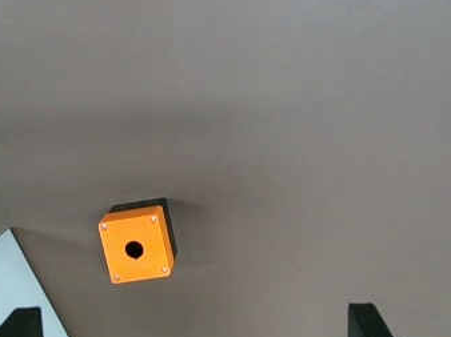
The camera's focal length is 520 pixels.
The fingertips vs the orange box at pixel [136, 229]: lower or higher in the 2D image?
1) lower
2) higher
1) lower

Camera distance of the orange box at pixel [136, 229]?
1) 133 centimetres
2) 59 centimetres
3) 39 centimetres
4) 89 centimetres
2) 59 centimetres

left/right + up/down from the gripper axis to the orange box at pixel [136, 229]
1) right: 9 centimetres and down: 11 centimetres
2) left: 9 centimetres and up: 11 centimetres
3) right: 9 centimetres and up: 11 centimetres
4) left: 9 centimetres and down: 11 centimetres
4) left: 9 centimetres and down: 11 centimetres

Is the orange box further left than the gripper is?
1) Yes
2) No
1) Yes

